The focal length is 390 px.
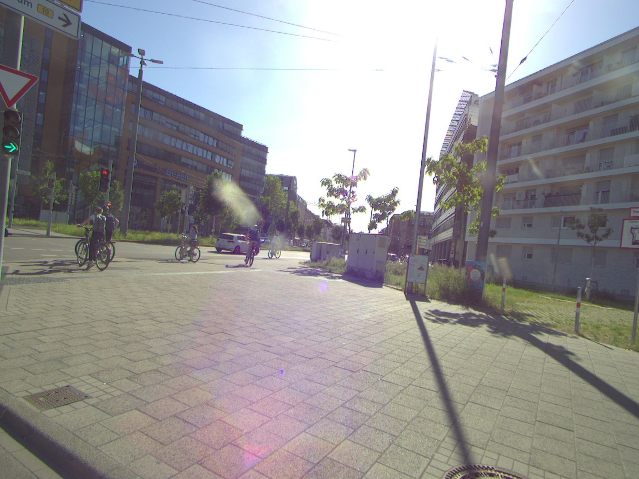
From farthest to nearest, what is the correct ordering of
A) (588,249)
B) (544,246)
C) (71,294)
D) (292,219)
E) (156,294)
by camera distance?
1. (292,219)
2. (544,246)
3. (588,249)
4. (156,294)
5. (71,294)

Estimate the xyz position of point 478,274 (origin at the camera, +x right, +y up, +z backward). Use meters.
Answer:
(4.78, -1.01, -11.73)

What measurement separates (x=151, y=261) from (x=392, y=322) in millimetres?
12225

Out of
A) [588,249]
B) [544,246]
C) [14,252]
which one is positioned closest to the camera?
[14,252]

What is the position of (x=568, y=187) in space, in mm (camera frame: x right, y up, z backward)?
(23929, 4766, -37619)

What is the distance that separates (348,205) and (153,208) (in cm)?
6212

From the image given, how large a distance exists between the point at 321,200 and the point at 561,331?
1745cm

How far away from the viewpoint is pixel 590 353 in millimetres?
6413

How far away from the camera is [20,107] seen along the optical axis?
772cm

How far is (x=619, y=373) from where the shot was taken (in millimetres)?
5392

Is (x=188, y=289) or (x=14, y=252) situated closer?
(x=188, y=289)

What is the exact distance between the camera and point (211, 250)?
98.2 ft

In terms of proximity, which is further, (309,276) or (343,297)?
(309,276)

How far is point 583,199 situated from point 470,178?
27.5m

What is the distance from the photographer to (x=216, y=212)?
118 ft

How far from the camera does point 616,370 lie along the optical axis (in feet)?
18.0

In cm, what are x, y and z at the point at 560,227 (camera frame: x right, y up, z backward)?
(2305, 107, -3745)

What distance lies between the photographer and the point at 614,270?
107 feet

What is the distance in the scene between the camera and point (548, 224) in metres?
38.5

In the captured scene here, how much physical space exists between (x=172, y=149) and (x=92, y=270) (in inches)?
2927

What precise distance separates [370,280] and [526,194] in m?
32.7

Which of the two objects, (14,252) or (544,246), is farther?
(544,246)

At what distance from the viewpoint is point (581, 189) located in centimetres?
3505
